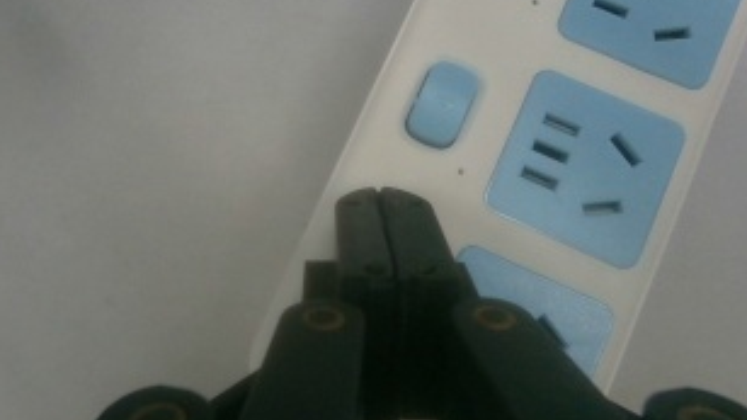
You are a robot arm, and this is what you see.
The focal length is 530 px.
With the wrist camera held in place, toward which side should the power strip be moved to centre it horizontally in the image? left
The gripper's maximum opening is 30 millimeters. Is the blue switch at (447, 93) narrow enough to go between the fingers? yep
